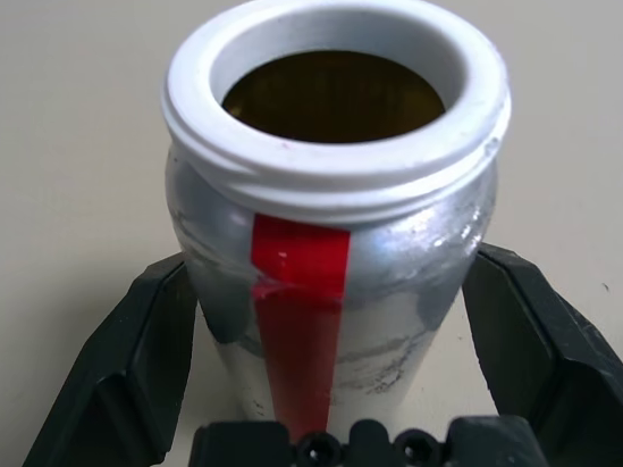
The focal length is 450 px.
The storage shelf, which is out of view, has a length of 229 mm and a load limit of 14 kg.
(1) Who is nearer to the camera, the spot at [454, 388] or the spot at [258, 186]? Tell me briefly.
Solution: The spot at [258, 186], by the look of it.
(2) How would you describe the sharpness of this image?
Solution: The image is somewhat soft and lacks fine detail.
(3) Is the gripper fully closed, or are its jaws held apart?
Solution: The gripper is open, with its jaws held apart.
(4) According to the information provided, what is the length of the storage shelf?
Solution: 229 mm
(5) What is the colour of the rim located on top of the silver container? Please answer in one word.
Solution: White
